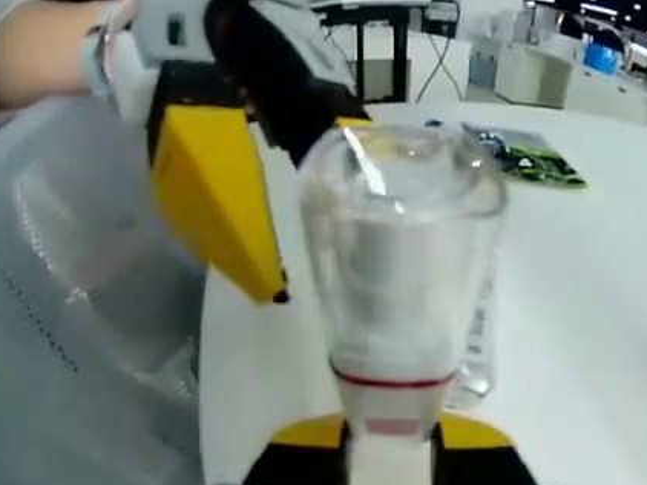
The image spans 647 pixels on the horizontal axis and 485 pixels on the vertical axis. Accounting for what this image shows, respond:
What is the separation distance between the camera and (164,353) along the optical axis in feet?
0.568

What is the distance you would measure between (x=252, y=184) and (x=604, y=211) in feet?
1.050

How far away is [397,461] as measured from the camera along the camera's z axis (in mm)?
110

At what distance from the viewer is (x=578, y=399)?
10.8 cm

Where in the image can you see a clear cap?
(399, 243)

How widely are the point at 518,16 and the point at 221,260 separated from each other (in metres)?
4.320

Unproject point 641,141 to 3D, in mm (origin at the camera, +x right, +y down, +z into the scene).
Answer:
(625, -237, 388)

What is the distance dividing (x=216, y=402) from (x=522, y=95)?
396.3 cm

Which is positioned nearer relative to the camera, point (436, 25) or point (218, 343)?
point (218, 343)

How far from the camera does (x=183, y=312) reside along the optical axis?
0.655 feet

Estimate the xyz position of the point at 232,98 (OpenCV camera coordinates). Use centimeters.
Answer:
(-2.5, -3.6, 7.4)

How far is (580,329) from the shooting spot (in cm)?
13.9

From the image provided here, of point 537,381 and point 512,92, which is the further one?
point 512,92

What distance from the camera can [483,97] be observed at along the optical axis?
9.949ft

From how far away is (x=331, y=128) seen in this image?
4.09 inches

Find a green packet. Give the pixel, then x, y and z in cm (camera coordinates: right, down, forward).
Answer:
(532, 158), at (23.0, -10.2, 29.9)

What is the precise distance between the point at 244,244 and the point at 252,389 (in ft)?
0.360

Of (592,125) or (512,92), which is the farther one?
(512,92)

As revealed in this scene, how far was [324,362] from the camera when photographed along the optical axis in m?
0.153
